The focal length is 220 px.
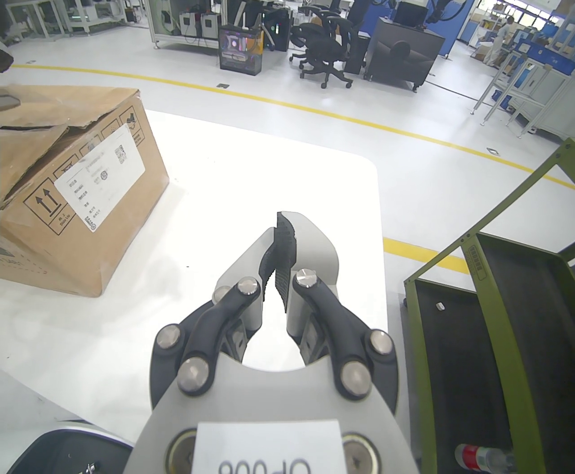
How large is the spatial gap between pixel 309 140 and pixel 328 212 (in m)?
1.522

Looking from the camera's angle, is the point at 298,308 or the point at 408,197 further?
the point at 408,197

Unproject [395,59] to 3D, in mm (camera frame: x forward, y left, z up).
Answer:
(2592, -1465, 2171)

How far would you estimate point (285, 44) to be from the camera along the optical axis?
3246 mm

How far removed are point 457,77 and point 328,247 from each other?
5.284 meters

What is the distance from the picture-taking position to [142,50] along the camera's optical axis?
9.097ft

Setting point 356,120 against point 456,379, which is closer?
point 456,379

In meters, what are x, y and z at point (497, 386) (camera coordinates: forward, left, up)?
(0.674, -0.770, -0.556)

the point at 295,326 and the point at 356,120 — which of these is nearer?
the point at 295,326

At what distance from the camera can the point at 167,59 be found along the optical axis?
102.74 inches

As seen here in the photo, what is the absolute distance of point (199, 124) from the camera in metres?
0.553

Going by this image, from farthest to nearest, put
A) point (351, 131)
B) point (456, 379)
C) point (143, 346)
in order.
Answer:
point (351, 131) > point (456, 379) > point (143, 346)

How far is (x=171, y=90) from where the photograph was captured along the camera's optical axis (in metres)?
2.078

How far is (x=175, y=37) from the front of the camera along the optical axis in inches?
107.41

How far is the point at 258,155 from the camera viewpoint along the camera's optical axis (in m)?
0.498

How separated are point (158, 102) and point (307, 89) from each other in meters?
1.568

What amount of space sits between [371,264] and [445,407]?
2.290ft

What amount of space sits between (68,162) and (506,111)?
4.655m

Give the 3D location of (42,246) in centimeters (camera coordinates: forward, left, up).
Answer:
(19.6, 23.1, -1.7)

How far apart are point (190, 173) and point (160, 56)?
3386mm

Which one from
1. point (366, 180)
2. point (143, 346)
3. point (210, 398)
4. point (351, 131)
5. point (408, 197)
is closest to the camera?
point (210, 398)

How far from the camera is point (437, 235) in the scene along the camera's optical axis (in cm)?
125.0

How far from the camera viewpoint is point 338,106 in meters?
2.226
